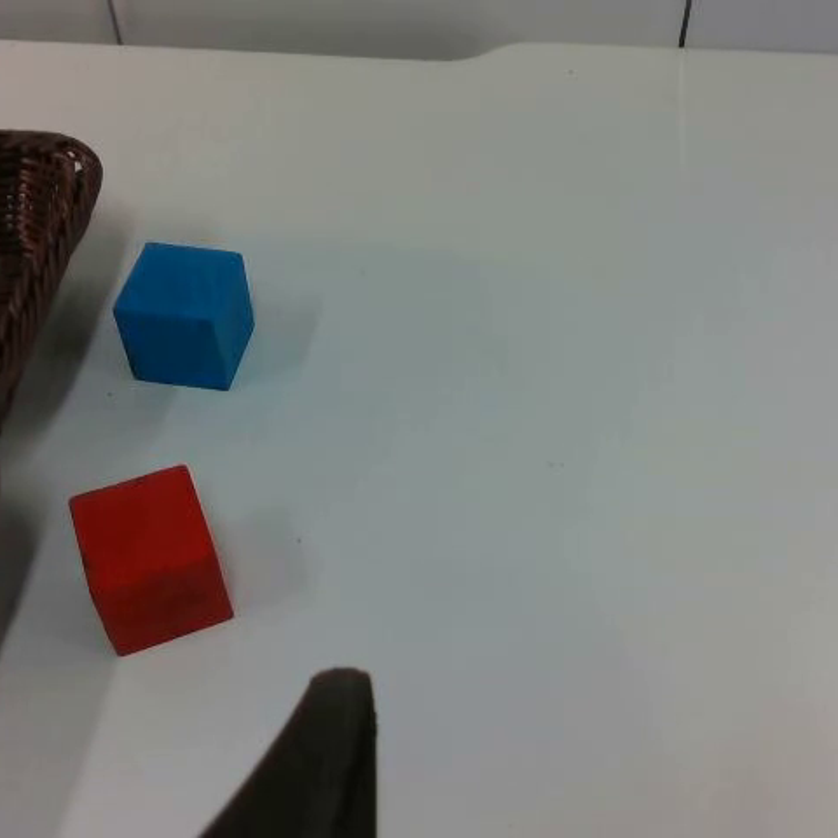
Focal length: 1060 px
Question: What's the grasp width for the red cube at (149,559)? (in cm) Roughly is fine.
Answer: approximately 5 centimetres

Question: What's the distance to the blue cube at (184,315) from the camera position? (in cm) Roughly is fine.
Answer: approximately 49 centimetres

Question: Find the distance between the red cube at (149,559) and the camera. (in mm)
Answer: approximately 401 millimetres

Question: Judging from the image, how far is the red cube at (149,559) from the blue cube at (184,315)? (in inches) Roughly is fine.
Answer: approximately 5 inches

